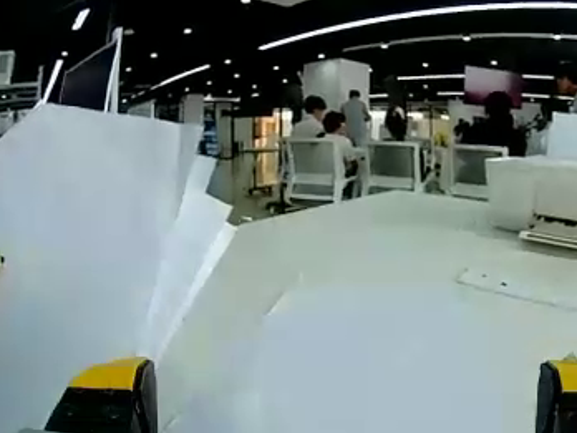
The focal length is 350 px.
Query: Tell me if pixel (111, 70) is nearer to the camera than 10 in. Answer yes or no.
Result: no
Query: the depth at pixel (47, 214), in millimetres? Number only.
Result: 203
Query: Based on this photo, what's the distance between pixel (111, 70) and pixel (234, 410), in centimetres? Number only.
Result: 62.3
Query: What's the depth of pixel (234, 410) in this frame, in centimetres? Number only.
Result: 21.6
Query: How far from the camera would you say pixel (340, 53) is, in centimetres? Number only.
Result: 512.4
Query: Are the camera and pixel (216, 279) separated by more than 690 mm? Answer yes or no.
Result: no
